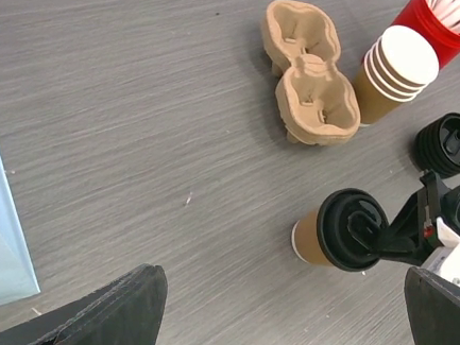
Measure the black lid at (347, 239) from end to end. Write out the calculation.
True size ≈ 8.5 cm
Edges: (340, 268), (360, 190)
Apparent size = sqrt((360 - 340)^2 + (268 - 190)^2) = 81 px
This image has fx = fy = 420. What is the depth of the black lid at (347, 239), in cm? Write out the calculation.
Depth = focal length * true size / apparent size = 420 * 8.5 / 81 = 44.1 cm
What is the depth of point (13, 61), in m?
0.456
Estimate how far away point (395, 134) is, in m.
0.662
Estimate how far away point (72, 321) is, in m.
0.091
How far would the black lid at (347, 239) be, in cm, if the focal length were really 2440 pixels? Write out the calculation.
Depth = focal length * true size / apparent size = 2440 * 8.5 / 81 = 256.0 cm
